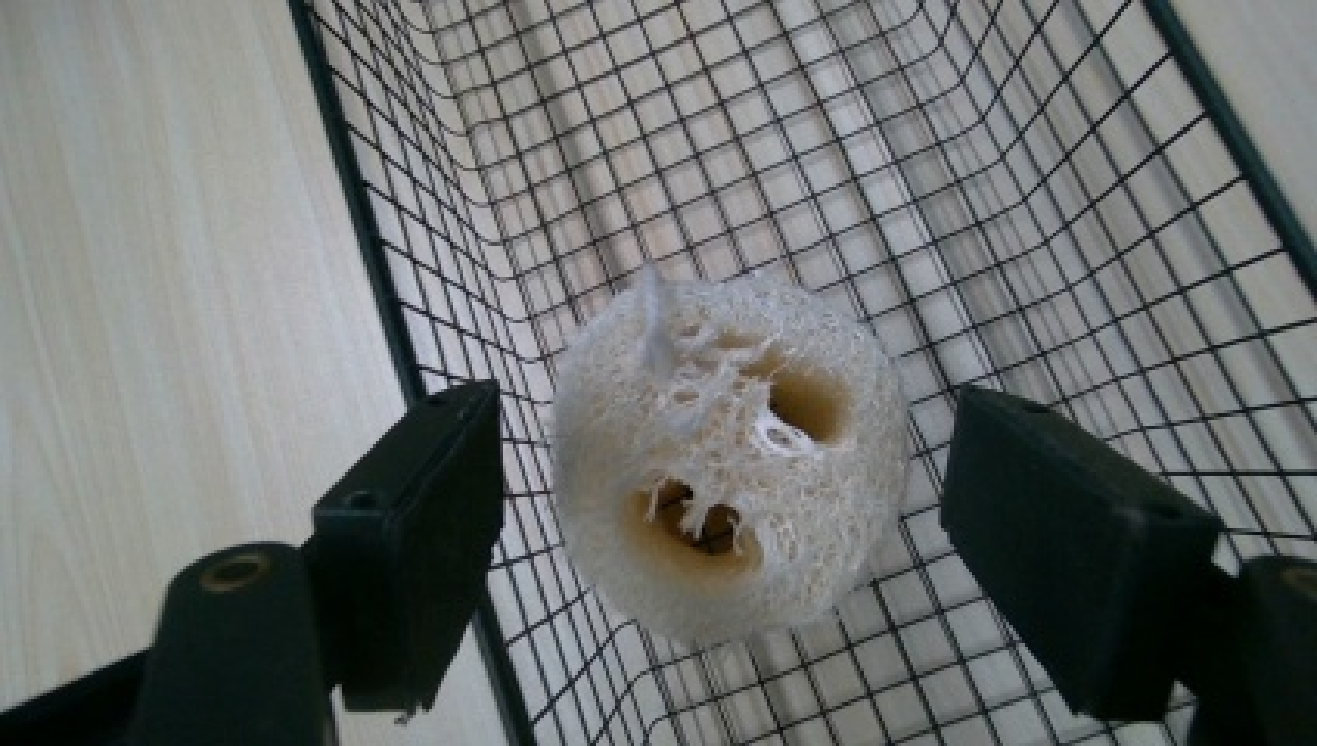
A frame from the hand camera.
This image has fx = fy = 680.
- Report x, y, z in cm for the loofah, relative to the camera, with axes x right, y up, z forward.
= (0.9, -0.4, 8.9)
